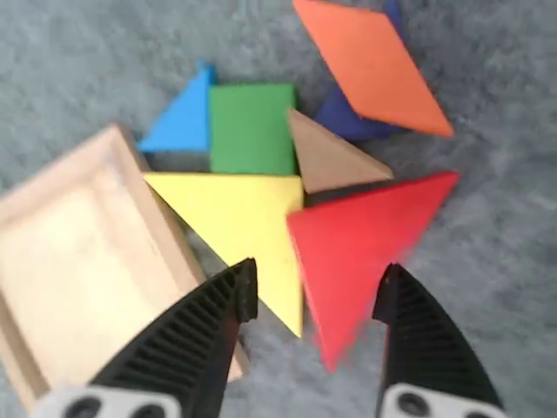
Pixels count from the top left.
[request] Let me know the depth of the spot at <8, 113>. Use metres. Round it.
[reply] ~0.20 metres.
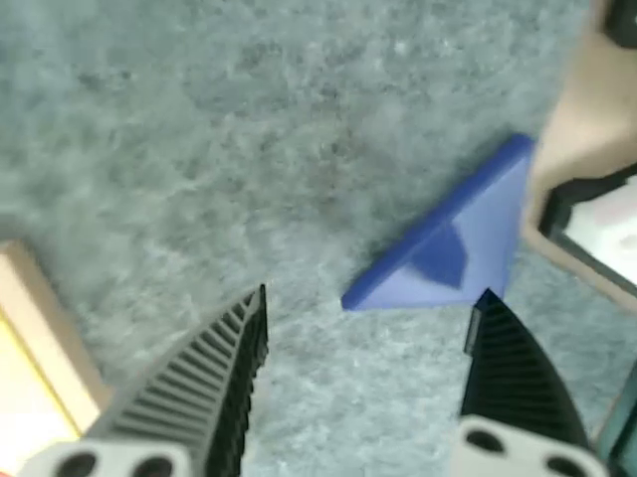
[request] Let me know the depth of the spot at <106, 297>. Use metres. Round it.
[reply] ~0.13 metres.
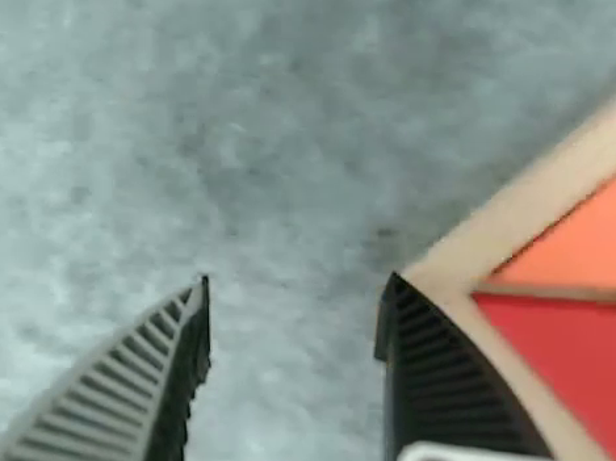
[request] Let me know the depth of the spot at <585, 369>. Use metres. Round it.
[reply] ~0.13 metres.
